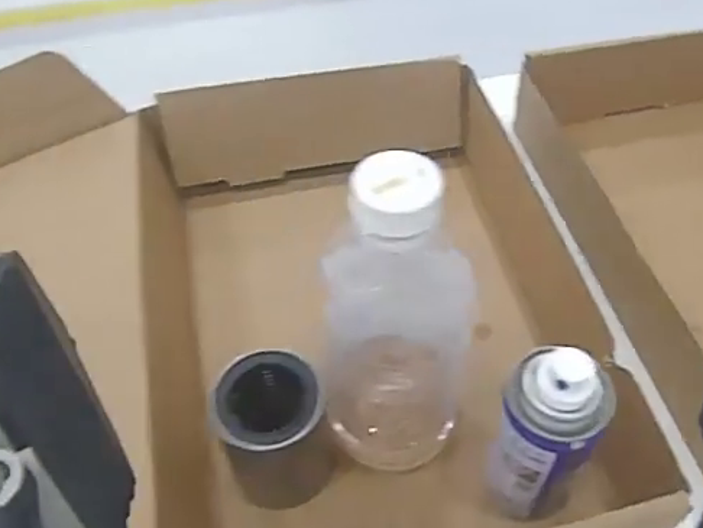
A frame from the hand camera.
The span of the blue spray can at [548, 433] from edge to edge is 4 cm.
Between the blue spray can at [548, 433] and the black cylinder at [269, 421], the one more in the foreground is the blue spray can.
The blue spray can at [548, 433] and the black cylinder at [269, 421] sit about 13 cm from each other.
